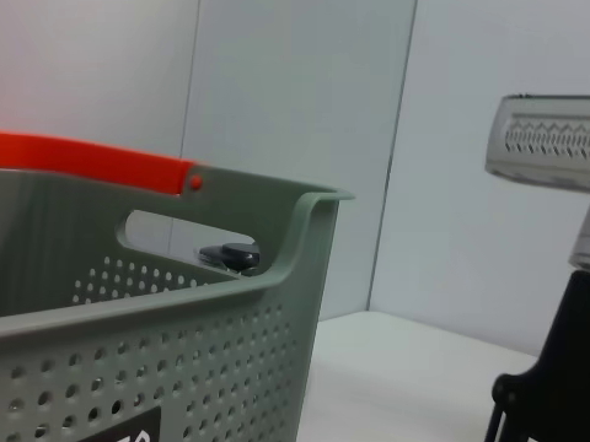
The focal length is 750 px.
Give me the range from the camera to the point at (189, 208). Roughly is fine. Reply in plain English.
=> Maybe 46 cm.
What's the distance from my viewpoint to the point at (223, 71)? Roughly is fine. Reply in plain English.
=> Close to 66 cm.
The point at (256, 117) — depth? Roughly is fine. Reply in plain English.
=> Close to 71 cm.
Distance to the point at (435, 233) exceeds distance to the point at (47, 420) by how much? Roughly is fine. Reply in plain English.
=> Approximately 70 cm.
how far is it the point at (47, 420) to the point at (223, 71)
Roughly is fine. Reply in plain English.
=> 47 cm or so.
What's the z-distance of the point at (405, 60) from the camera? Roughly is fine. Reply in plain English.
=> It's 94 cm away.
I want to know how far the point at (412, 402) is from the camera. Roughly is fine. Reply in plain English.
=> That's 66 cm.
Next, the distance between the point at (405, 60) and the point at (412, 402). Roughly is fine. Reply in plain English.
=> It comes to 45 cm.
